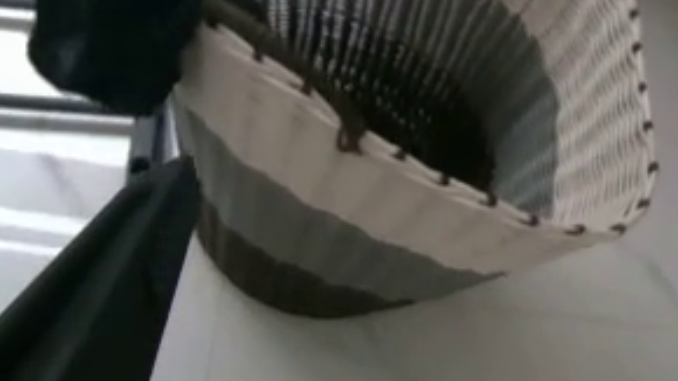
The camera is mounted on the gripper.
1. The spot at pixel (x=660, y=274) or the spot at pixel (x=552, y=66), farther from camera?
[1] the spot at pixel (x=552, y=66)
[2] the spot at pixel (x=660, y=274)
2
2. The spot at pixel (x=527, y=136) or the spot at pixel (x=618, y=50), farther from camera?
[1] the spot at pixel (x=618, y=50)
[2] the spot at pixel (x=527, y=136)
2
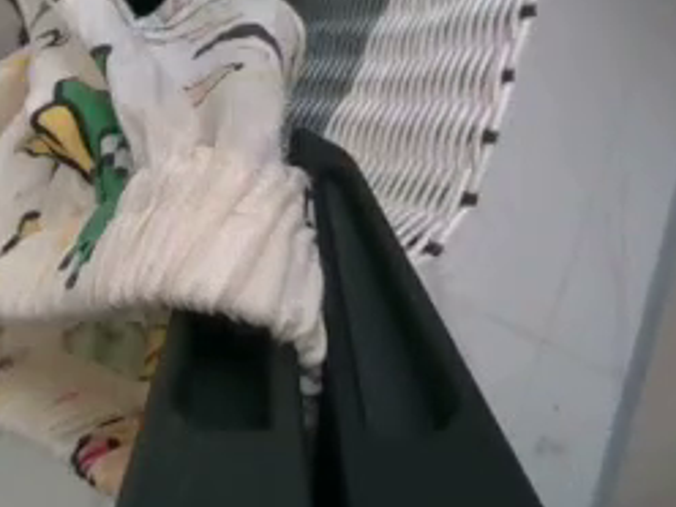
3. The spot at pixel (x=497, y=77) or the spot at pixel (x=573, y=66), farther from camera?
[1] the spot at pixel (x=573, y=66)
[2] the spot at pixel (x=497, y=77)
1
4. The spot at pixel (x=557, y=293) or the spot at pixel (x=352, y=1), farther from camera?
[1] the spot at pixel (x=557, y=293)
[2] the spot at pixel (x=352, y=1)
1
